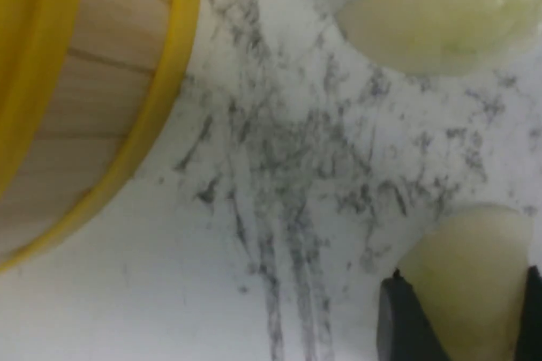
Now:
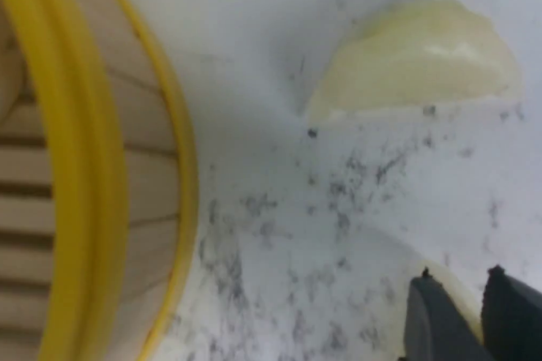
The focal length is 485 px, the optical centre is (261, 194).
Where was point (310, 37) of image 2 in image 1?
out of view
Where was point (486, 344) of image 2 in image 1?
on the gripper
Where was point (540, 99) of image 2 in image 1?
out of view
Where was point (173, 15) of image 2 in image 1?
out of view
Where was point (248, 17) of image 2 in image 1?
out of view
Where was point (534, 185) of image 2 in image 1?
out of view
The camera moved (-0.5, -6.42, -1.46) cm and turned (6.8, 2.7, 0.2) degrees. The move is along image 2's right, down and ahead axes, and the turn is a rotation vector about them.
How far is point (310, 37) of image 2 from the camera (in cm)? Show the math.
Match in image 1: out of view, so can't triangulate
Estimated depth ≈ 14.7 cm
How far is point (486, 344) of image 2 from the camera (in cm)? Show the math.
Match in image 1: it moves with the camera, so can't triangulate
Estimated depth ≈ 11.4 cm
